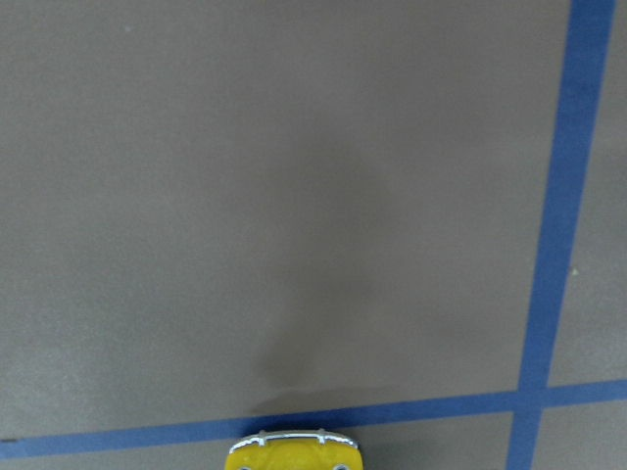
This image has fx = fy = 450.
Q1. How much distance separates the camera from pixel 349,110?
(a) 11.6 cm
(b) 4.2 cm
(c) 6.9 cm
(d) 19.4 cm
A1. a

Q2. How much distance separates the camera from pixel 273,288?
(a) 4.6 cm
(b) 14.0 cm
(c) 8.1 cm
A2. b

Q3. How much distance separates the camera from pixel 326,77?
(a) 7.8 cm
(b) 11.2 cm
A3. b

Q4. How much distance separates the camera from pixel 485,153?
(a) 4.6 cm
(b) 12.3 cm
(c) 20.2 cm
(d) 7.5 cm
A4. b

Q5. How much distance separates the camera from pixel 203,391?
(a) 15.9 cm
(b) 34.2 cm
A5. a

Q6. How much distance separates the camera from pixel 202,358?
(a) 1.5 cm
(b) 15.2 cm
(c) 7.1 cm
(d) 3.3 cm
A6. b

